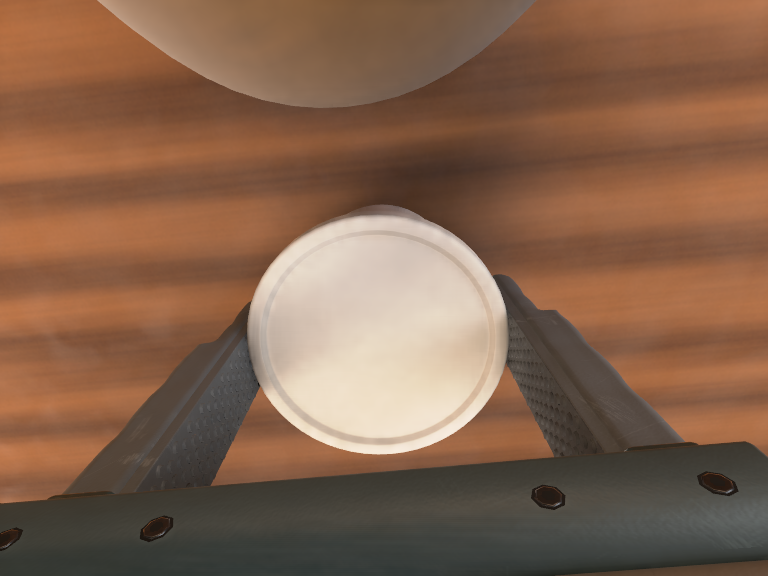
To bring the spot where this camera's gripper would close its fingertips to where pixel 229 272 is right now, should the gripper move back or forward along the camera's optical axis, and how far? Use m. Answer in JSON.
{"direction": "forward", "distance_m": 0.048}

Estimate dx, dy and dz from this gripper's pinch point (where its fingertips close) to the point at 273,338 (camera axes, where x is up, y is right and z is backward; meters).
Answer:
(-0.008, -0.038, 0.041)

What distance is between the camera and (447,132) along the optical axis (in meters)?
0.232

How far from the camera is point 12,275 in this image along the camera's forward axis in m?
0.258

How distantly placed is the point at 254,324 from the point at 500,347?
8.8 cm

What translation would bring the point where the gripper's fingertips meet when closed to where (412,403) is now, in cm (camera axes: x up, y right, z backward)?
(-3.3, 1.3, 3.3)

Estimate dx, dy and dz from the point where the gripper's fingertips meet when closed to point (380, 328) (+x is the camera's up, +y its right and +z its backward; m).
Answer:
(-0.004, 0.000, 0.043)

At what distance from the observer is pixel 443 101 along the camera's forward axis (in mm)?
228

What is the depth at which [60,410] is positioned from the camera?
28.5cm

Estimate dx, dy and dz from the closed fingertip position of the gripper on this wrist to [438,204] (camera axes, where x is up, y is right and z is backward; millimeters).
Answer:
(55, 30, -35)

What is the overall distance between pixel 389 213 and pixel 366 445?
90 millimetres

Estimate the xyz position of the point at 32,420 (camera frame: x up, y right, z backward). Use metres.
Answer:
(-0.083, -0.219, -0.288)

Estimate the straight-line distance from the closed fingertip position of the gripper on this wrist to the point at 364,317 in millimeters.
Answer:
44

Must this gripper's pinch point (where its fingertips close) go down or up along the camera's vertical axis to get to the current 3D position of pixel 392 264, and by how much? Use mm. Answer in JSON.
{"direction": "up", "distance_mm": 19}

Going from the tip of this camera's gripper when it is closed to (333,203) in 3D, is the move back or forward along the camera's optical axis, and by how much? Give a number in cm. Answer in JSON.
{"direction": "forward", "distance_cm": 3.6}

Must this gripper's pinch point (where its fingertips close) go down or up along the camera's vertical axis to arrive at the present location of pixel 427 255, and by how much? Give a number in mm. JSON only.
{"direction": "up", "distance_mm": 22}

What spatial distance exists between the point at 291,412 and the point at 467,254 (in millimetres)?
88

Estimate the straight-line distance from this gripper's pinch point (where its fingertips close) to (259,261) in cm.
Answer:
8.5

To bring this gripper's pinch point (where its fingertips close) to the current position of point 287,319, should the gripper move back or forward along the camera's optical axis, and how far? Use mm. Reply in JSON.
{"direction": "back", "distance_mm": 43}

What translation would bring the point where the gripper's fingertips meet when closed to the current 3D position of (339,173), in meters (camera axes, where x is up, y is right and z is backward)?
(0.070, -0.021, -0.031)
